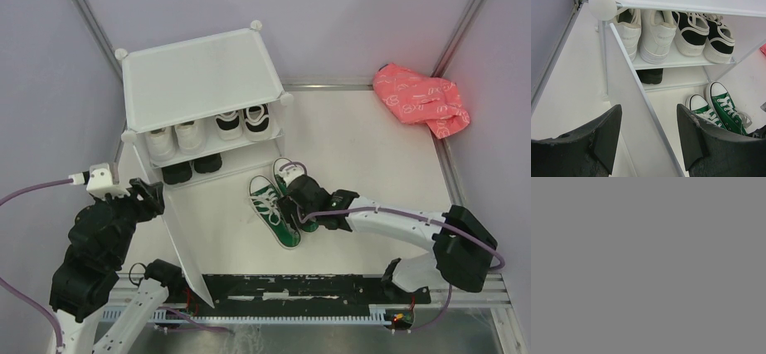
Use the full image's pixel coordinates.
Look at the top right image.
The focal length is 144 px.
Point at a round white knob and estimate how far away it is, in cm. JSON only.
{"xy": [602, 8], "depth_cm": 17.3}
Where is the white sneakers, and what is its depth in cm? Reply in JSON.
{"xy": [648, 33], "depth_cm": 31.4}
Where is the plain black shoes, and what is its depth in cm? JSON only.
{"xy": [650, 75], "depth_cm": 46.7}
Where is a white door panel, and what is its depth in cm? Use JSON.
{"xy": [628, 95], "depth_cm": 19.8}
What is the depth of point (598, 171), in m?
0.082
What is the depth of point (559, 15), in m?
0.546
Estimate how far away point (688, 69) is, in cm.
59.8
